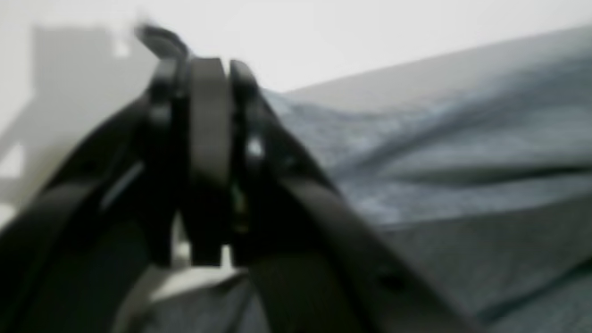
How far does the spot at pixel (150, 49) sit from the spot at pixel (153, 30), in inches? About 0.4 inches apart.
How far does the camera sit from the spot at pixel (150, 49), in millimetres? Maybe 228 millimetres.
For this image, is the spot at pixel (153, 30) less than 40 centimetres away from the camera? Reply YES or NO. YES
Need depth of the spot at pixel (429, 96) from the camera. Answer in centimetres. I'd estimate 23.2 centimetres.
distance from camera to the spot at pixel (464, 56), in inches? Looks like 9.4 inches.
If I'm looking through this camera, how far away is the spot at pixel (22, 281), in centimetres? About 5.6 centimetres from the camera.
